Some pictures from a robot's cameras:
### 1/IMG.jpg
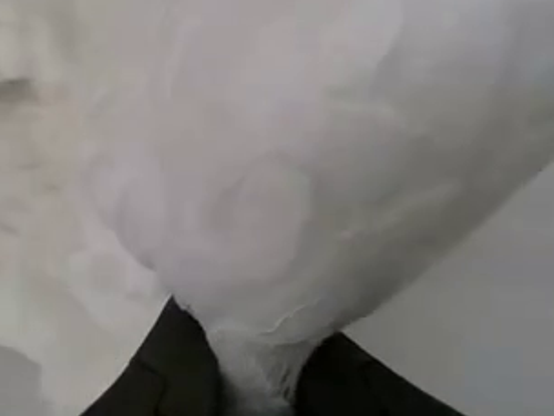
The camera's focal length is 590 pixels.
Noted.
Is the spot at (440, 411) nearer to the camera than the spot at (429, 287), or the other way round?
I'd say the spot at (440, 411).
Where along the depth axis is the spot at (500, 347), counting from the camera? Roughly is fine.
It's 0.23m away.
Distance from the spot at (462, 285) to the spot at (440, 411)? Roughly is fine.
Somewhere around 0.18m.
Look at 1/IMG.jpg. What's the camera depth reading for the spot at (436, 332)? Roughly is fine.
That's 0.24m.
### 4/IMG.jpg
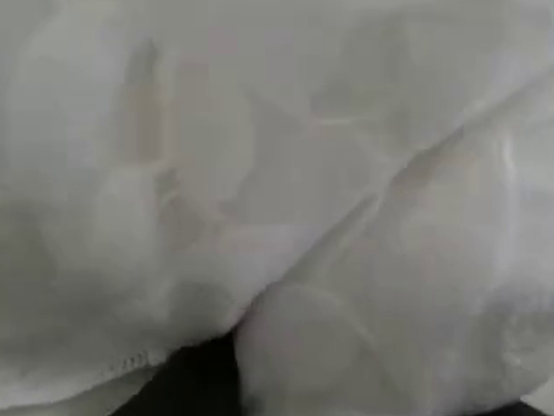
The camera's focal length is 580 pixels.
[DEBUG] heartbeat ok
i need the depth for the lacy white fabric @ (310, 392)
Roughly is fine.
It's roughly 0.09m from the lens.
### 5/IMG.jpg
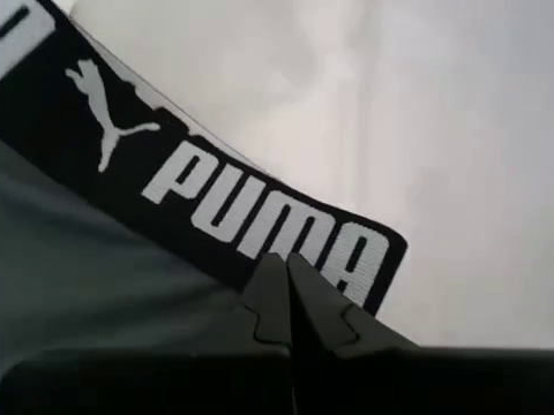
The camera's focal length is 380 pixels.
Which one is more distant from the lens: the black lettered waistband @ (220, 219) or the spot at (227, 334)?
The black lettered waistband @ (220, 219), I'd say.
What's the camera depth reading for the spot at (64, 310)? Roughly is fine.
Its depth is about 0.12m.
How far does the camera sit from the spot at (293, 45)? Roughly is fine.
It's roughly 0.17m from the lens.
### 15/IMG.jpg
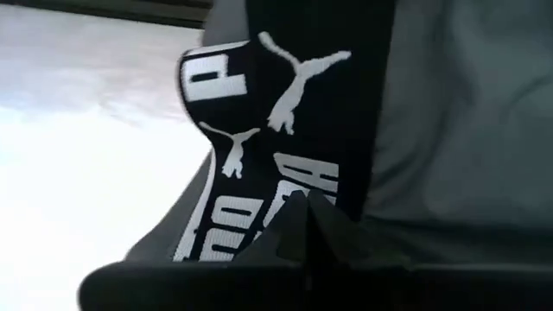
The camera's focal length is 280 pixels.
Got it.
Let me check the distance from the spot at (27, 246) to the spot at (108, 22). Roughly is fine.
They're about 0.17m apart.
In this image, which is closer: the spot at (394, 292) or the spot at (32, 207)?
The spot at (394, 292) is in front.
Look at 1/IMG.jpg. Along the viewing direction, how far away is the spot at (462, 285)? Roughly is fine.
Depth: 0.24m.
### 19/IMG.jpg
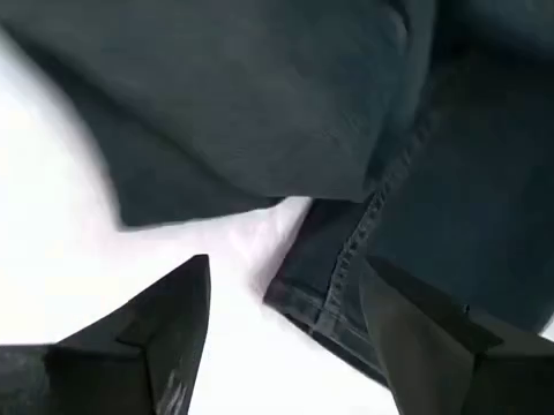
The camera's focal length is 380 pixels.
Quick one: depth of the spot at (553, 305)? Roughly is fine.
The camera is 0.24m from the spot at (553, 305).
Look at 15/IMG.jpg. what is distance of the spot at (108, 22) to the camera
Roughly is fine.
Its depth is about 0.22m.
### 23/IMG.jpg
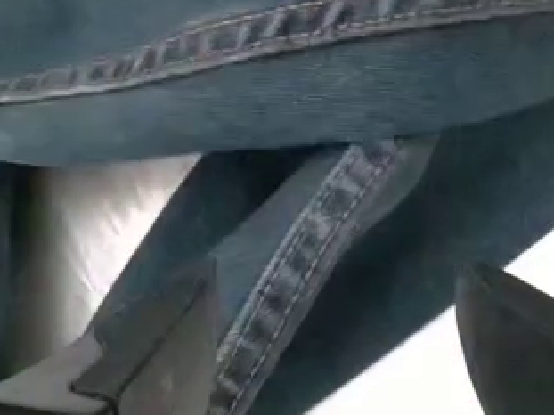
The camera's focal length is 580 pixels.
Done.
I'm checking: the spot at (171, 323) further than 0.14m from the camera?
No
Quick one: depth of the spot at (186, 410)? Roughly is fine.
It's about 0.08m away.
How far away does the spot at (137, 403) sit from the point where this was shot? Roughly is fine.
It's 0.06m away.
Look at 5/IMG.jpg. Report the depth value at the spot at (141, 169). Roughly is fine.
I'd estimate 0.14m.
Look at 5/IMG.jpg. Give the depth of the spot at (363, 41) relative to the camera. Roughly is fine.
I'd say 0.18m.
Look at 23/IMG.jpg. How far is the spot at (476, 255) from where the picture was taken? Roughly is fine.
Roughly 0.18m from the viewpoint.
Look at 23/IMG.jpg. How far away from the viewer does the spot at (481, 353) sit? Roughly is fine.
Approximately 0.09m.
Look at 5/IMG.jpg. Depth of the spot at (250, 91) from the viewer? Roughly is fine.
It's about 0.16m away.
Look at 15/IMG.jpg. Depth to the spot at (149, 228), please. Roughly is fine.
0.16m from the camera.
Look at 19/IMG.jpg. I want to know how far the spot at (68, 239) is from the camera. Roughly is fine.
Roughly 0.24m.
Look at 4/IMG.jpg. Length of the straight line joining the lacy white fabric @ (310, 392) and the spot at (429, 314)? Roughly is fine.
Straight line: 0.02m.
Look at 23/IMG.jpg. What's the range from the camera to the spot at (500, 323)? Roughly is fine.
Roughly 0.09m from the viewpoint.
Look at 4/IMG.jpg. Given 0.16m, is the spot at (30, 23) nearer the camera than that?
Yes
